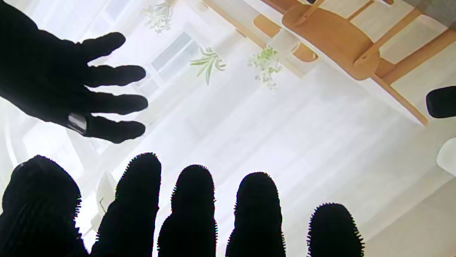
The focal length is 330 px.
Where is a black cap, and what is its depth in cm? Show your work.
Pixel: (446, 99)
Endpoints: (444, 87), (448, 117)
Span in the image = √((448 − 444)² + (117 − 87)²) = 30 px
Real span ≈ 1.7 cm
Distance = focal length × real span ÷ span in the image = 330 × 1.7 ÷ 30 = 18.7 cm
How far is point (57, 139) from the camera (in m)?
0.742
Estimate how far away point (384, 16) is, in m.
0.469
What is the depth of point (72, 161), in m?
0.699
